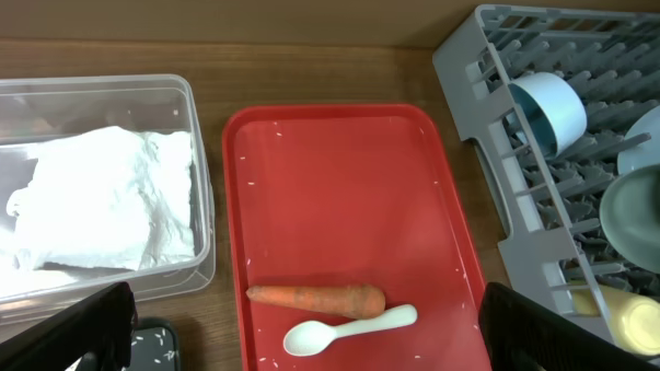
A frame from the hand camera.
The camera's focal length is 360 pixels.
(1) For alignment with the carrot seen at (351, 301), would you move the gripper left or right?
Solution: Right.
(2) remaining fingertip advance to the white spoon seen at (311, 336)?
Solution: ~7.4 inches.
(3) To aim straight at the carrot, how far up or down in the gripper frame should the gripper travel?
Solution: 8.2 inches down.
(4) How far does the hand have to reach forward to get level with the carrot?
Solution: ~8.0 inches.
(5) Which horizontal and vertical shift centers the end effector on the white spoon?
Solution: 0.0 inches to the right; 9.5 inches down.
